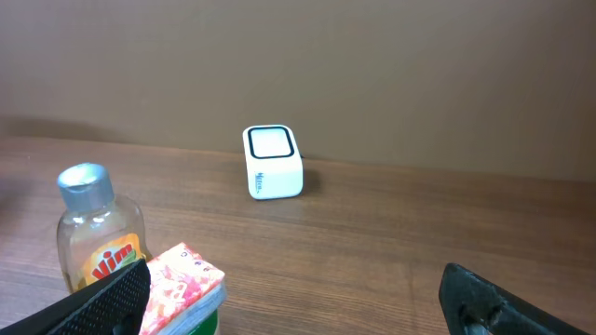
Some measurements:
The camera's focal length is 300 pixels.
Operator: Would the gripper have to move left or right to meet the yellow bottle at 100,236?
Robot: left
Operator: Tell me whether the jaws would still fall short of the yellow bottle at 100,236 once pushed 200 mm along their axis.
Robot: No.
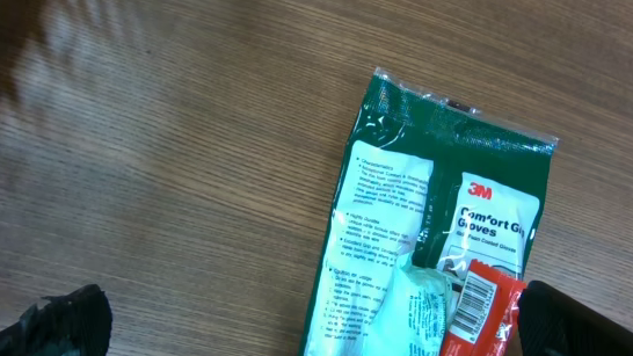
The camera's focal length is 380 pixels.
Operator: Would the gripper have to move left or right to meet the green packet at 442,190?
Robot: right
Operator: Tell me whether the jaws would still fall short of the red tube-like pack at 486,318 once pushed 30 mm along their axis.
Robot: Yes.
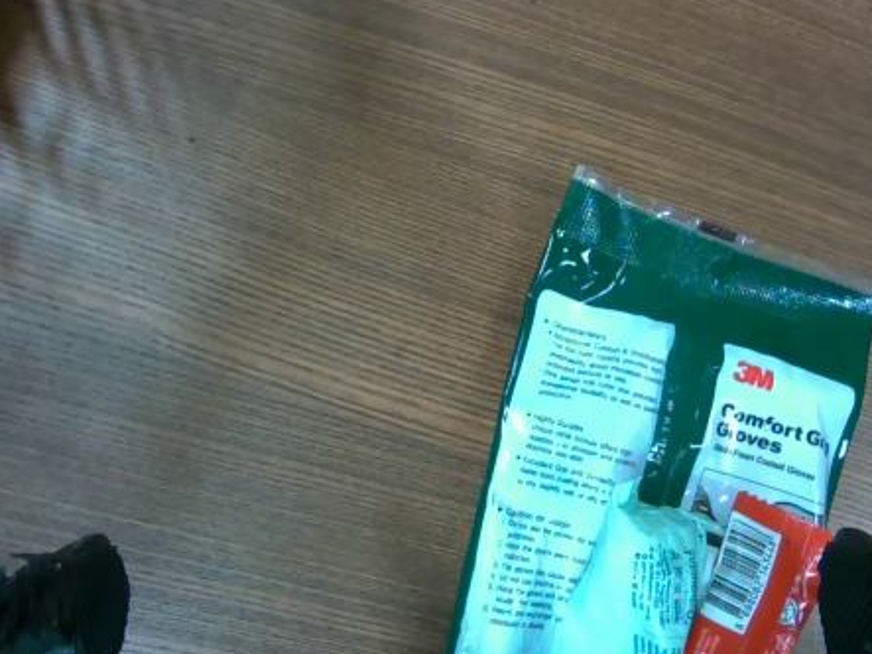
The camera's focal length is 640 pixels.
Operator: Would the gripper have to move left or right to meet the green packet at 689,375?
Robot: right
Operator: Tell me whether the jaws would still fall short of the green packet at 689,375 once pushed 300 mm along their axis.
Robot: No.
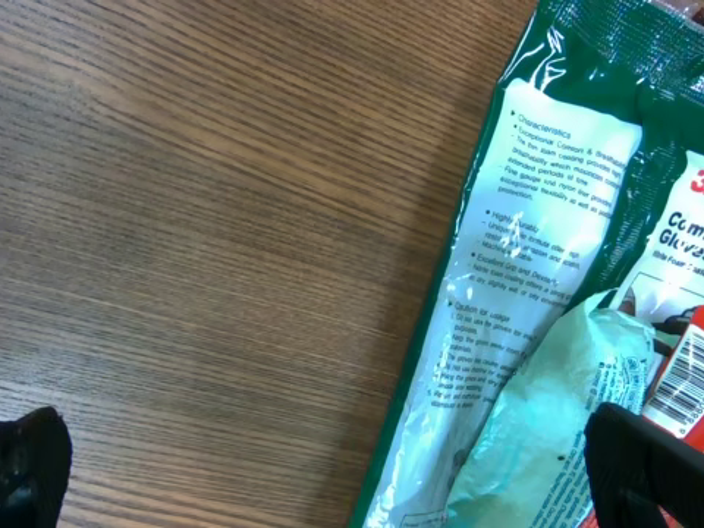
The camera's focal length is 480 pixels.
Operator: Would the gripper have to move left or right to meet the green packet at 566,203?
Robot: right
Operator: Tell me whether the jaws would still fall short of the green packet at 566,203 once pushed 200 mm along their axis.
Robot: No.
